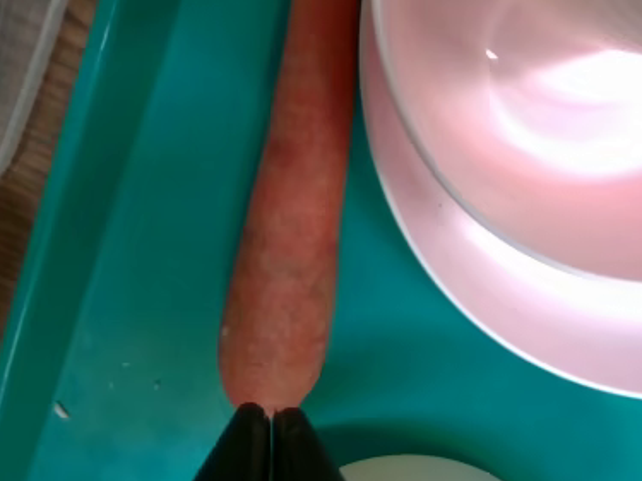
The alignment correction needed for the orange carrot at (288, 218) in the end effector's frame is 0.5 cm right and 1.6 cm up.
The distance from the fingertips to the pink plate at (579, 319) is 10.7 cm.
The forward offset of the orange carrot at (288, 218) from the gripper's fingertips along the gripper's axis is 5.3 cm.
